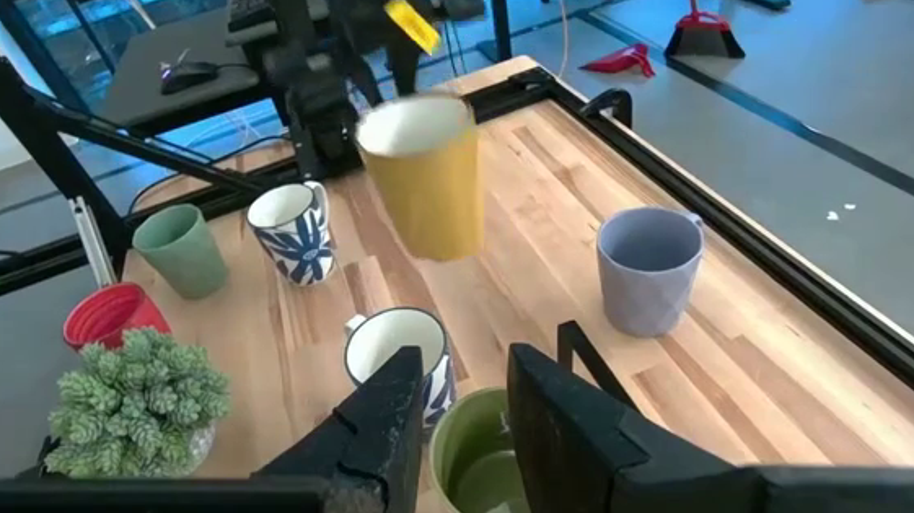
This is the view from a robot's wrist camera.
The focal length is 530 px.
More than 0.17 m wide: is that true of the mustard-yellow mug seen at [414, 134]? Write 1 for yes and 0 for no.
0
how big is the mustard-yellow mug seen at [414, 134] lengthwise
around 0.141 m
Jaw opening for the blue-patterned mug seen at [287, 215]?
Roughly 0.082 m.
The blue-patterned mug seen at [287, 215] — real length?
About 0.120 m.
